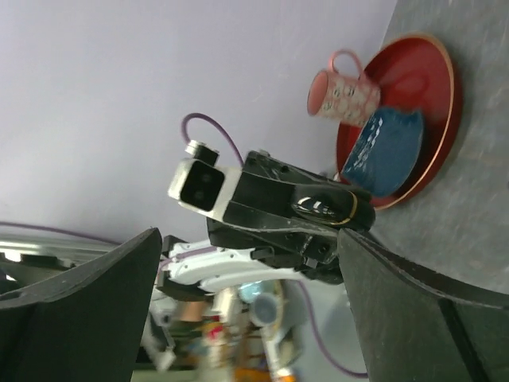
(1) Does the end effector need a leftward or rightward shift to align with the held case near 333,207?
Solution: right
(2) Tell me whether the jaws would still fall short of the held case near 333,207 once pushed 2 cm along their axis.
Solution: yep
